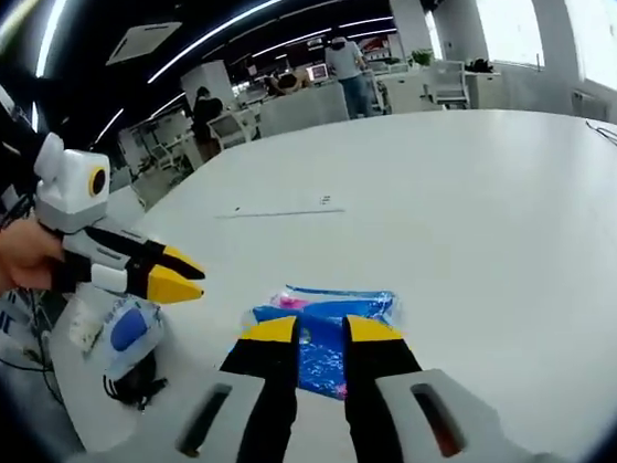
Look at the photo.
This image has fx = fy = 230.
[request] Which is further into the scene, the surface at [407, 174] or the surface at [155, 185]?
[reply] the surface at [155, 185]
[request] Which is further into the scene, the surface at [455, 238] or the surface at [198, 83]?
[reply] the surface at [198, 83]
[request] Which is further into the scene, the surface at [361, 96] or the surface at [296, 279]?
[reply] the surface at [361, 96]
